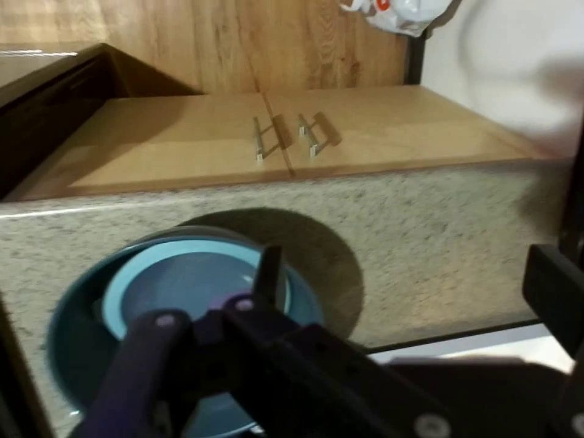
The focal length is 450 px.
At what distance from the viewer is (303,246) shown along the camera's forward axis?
61.3 centimetres

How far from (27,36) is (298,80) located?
2.408 ft

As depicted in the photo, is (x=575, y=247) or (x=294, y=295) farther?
(x=575, y=247)

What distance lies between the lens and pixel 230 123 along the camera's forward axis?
0.984m

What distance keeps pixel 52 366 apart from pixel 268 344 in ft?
1.600

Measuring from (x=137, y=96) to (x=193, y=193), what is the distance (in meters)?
0.896

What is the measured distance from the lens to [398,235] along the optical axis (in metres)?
0.629

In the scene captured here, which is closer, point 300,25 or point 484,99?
point 484,99

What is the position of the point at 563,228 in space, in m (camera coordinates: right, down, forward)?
(0.413, 0.014, 0.653)

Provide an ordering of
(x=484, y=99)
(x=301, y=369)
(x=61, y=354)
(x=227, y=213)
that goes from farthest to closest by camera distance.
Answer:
(x=484, y=99) > (x=227, y=213) > (x=61, y=354) > (x=301, y=369)

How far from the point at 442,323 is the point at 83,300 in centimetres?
52.8

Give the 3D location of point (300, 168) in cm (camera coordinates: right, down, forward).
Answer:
(1.5, -8.1, 71.9)

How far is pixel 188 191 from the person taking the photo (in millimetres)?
578

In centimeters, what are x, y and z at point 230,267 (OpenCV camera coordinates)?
(-7.8, 6.2, 57.6)

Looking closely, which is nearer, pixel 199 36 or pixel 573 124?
pixel 573 124

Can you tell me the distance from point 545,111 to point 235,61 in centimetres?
86.7

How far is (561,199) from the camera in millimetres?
644

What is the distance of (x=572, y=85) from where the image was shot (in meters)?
0.705

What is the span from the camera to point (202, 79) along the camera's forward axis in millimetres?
1336

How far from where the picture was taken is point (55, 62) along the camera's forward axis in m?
0.955

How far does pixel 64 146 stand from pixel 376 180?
24.21 inches

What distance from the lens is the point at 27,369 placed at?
63.9 centimetres

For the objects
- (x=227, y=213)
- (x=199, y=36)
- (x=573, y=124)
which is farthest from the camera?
(x=199, y=36)
